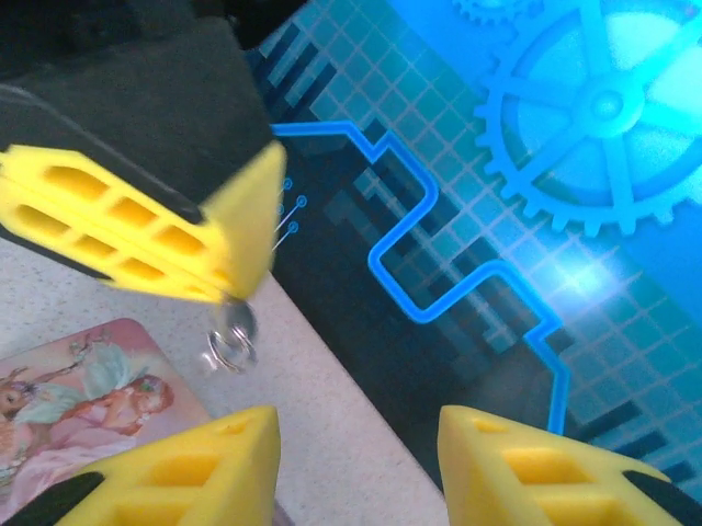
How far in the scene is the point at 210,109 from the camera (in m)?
0.096

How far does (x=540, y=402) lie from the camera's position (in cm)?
55.4

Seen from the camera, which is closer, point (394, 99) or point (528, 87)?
point (528, 87)

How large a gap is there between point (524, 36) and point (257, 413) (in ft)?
1.843

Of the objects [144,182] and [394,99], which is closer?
[144,182]

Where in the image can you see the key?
(233, 327)

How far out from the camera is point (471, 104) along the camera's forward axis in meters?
0.540

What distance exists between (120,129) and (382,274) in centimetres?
55.3

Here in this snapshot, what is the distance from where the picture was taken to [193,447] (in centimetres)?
7.2

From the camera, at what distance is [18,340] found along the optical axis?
0.377m

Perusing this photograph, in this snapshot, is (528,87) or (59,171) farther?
(528,87)

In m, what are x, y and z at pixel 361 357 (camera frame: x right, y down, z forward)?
(0.013, 0.138, 0.655)

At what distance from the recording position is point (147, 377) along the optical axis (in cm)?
34.2

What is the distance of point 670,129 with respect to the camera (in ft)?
1.502

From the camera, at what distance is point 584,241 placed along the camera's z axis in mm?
508

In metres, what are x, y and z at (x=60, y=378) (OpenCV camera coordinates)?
(-0.204, 0.078, 0.297)

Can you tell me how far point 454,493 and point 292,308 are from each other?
60.9cm

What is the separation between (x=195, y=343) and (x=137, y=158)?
0.466m
